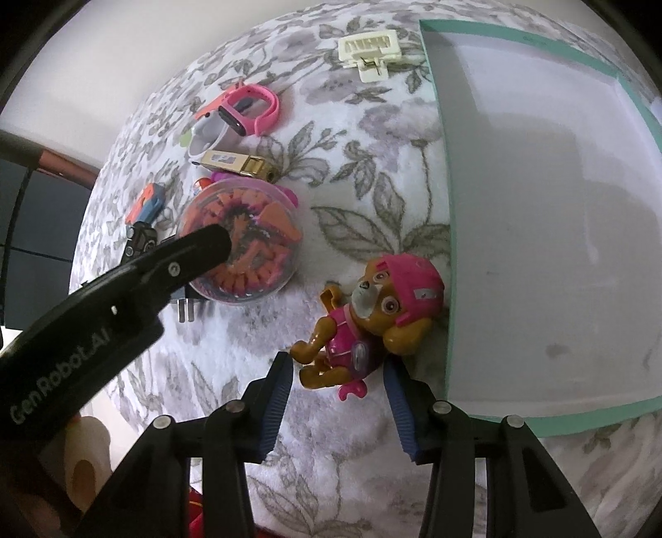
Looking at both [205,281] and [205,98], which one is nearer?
[205,281]

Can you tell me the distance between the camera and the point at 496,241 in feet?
0.370

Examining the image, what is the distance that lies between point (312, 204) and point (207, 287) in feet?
0.271

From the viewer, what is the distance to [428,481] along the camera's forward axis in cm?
10.9

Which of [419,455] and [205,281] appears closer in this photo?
[419,455]

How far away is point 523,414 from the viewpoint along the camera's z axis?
97 millimetres

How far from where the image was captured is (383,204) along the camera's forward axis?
0.140 m

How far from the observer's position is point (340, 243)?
0.482ft

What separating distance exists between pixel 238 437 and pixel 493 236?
143 millimetres

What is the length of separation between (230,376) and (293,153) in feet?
0.556

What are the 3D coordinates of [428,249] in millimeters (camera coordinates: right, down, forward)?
(50, -22, 129)

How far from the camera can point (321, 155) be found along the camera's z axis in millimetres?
160

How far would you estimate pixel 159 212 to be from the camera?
0.230 metres

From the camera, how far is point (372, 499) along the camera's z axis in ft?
0.387

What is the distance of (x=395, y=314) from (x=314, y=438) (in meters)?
0.096

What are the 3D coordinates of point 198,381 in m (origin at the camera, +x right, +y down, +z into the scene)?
(-0.110, 0.072, 0.175)

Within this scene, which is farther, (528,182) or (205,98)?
(205,98)

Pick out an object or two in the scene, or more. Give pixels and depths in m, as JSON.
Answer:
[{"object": "green tray", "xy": [538, 248], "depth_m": 0.103}]
